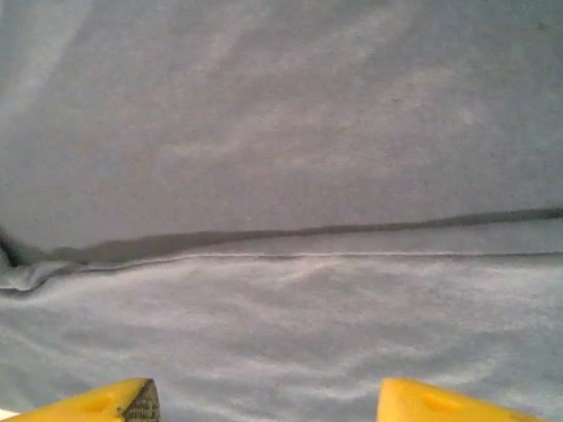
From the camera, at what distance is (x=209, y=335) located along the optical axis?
0.247 meters

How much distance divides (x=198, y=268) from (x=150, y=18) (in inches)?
4.39

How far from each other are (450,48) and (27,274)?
10.33 inches

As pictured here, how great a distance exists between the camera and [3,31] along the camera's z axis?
0.258m

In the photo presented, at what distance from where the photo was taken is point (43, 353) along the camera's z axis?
32.0 cm

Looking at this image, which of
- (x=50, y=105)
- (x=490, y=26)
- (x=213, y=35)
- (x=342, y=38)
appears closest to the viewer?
(x=490, y=26)

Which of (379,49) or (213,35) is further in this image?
(213,35)

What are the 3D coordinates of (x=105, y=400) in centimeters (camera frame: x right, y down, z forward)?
(-2.8, 3.0, 8.0)

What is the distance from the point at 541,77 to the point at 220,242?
0.138m

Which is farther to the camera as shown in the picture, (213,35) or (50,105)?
(50,105)

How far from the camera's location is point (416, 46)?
168mm

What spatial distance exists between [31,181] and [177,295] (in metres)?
0.110

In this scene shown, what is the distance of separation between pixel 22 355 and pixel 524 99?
1.079ft

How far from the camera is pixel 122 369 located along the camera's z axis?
28.6 cm

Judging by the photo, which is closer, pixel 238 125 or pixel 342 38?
pixel 342 38

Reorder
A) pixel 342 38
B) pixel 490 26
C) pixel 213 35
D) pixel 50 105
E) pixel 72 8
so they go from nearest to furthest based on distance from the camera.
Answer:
pixel 490 26, pixel 342 38, pixel 213 35, pixel 72 8, pixel 50 105

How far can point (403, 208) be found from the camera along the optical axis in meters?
0.184

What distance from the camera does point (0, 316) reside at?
1.094 ft

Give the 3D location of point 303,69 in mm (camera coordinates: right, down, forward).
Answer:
(8, -52, 187)

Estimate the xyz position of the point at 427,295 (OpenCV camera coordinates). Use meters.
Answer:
(0.053, 0.031, 0.190)

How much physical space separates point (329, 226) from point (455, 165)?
0.053m

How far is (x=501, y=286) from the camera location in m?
0.177

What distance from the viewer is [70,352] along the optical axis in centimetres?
30.6
